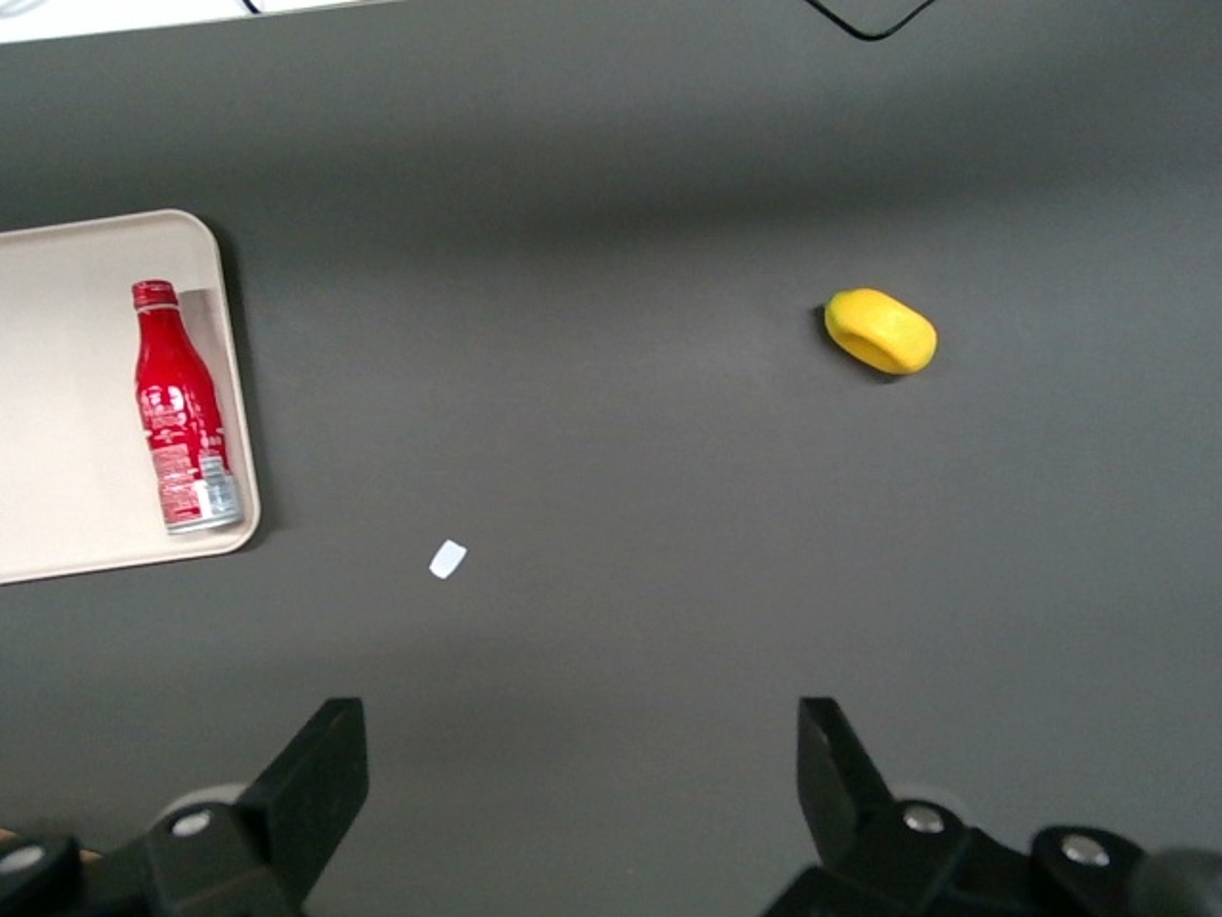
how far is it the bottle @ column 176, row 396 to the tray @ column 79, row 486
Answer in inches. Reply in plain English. Straight-line distance, the bottle @ column 176, row 396 to the tray @ column 79, row 486: 4.9 inches.
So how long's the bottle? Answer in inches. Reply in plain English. Lengthwise, the bottle comes in at around 7.6 inches.
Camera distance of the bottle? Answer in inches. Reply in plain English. The z-distance from the camera to the bottle is 21.7 inches.
